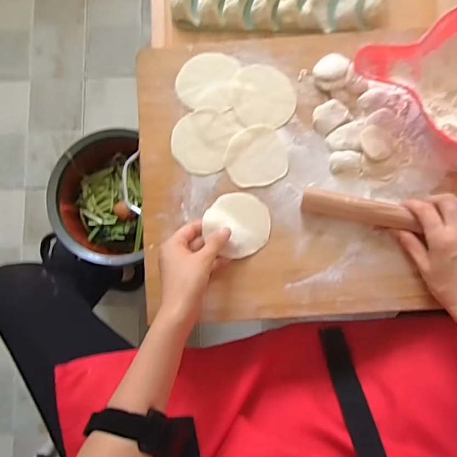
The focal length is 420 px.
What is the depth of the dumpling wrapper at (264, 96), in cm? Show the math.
Edges: (265, 64), (265, 125)
Real span ≈ 7.5 cm
Span in the image = 125 − 64 = 61 px
Depth = focal length × real span ÷ span in the image = 420 × 7.5 ÷ 61 = 51.6 cm
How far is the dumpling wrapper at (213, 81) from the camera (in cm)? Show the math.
Edges: (178, 72), (236, 72)
Real span ≈ 7.2 cm
Span in the image = 236 − 178 = 58 px
Depth = focal length × real span ÷ span in the image = 420 × 7.2 ÷ 58 = 52.1 cm
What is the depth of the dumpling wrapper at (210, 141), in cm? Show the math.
Edges: (173, 128), (242, 128)
Real span ≈ 8.5 cm
Span in the image = 242 − 173 = 69 px
Depth = focal length × real span ÷ span in the image = 420 × 8.5 ÷ 69 = 51.7 cm
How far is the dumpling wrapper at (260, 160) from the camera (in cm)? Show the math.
Edges: (223, 158), (287, 158)
Real span ≈ 7.8 cm
Span in the image = 287 − 223 = 64 px
Depth = focal length × real span ÷ span in the image = 420 × 7.8 ÷ 64 = 51.2 cm
